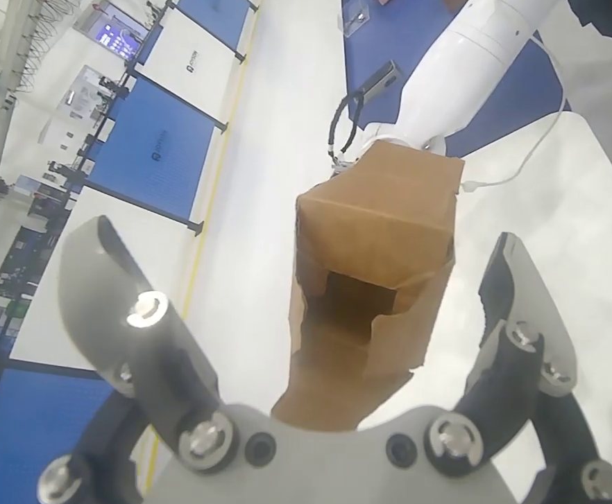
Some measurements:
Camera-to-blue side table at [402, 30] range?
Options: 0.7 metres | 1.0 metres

0.7 metres

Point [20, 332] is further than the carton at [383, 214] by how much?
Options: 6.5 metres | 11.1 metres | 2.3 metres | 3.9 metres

2.3 metres

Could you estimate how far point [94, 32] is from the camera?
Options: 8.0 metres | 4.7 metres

4.7 metres

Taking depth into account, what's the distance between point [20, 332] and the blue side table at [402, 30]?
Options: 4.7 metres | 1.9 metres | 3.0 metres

3.0 metres

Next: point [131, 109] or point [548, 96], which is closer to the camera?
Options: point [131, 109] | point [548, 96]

point [548, 96]

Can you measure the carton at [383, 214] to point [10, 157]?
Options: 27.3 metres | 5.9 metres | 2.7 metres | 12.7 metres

5.9 metres

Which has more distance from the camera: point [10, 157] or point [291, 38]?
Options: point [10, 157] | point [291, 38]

point [10, 157]

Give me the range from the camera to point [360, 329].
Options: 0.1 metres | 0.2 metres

0.2 metres

